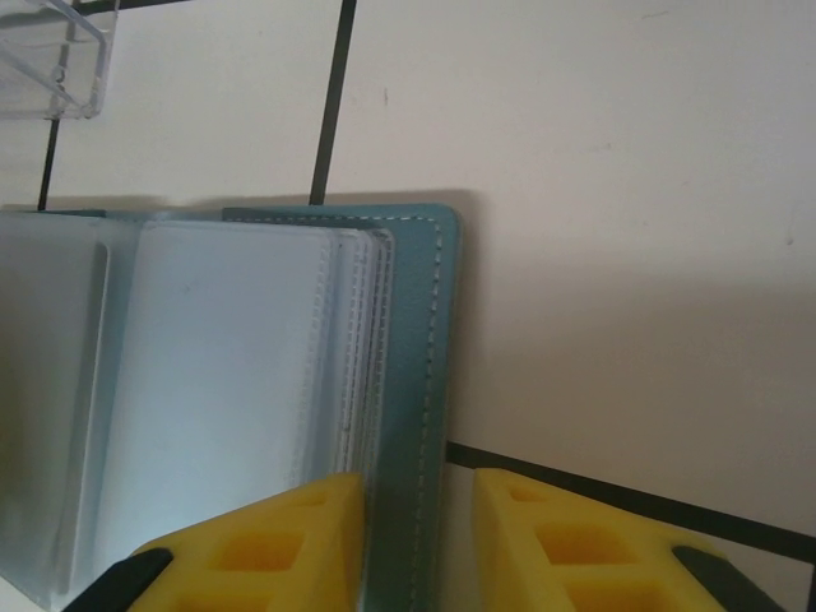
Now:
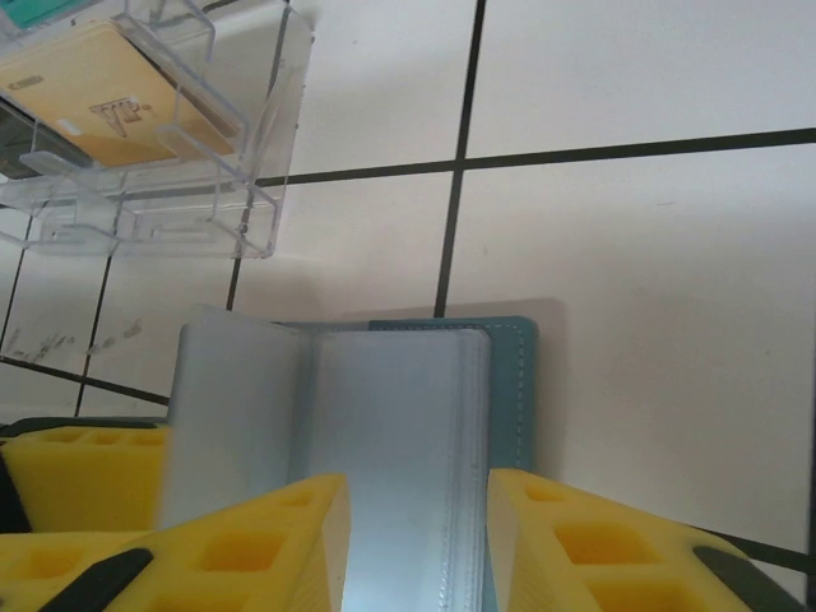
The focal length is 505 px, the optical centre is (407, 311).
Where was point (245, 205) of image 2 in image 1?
[63, 42]
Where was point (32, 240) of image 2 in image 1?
out of view
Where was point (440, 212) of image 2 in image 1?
[325, 45]
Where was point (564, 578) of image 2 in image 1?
on the gripper
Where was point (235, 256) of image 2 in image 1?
[51, 116]
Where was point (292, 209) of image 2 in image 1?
[125, 46]
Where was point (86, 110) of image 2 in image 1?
out of view
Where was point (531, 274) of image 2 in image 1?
[448, 135]
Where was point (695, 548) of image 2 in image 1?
on the gripper
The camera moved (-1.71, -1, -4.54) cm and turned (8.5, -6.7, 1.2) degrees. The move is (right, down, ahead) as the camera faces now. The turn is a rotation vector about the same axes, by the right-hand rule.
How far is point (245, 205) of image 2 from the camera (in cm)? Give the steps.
Match in image 1: (63, 42)
Lens distortion: small
Without the rotation = (63, 42) rotated by (-8.5, 6.7, -1.2) degrees = (157, 151)
Disparity in x = 157 - 245 = -88 px
Pixels from centre = 157 - 407 = -250 px
Depth = (focal length × move right - pixels from centre × move ahead) / disparity = (505 × (-1.71) - (-250) × (-4.54)) / (-88) = (-863.55 - 1135) / (-88) = -1998.55 / (-88) = 22.7 cm
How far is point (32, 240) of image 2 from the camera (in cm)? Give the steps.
Match in image 1: out of view, so can't triangulate
Estimated depth ≈ 31.2 cm
